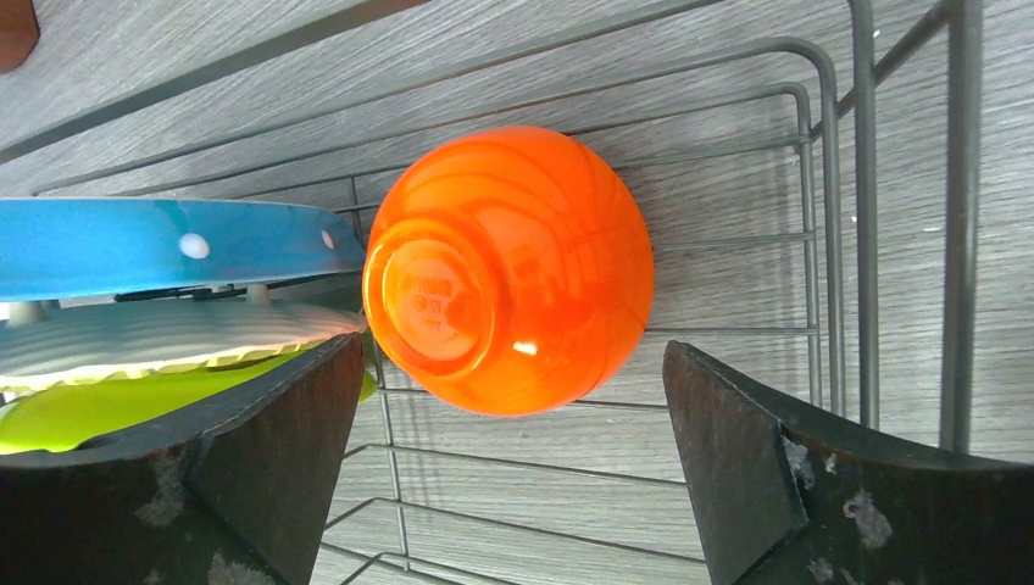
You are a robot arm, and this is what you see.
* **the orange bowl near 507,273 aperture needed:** 9.7 centimetres
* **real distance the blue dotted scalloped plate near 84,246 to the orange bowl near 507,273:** 11.0 centimetres
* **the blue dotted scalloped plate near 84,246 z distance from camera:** 13.3 centimetres
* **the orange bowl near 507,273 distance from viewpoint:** 15.5 centimetres
